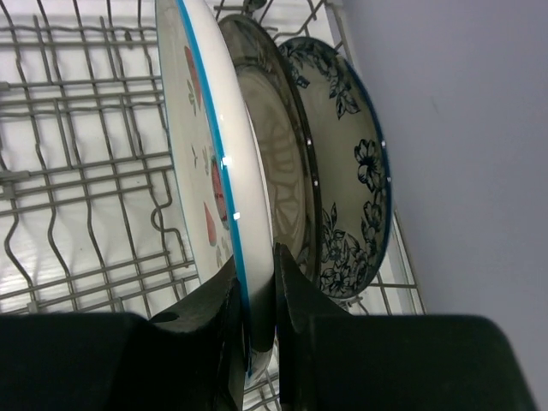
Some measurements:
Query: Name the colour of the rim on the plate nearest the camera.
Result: Bright blue
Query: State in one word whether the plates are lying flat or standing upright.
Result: Upright
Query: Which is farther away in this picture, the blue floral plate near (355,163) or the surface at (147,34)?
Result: The surface at (147,34).
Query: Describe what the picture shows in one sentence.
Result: A black gripper is at the edge of a white plate with a coloured rim, which stands in a wire dish rack in front of two other patterned dishes.
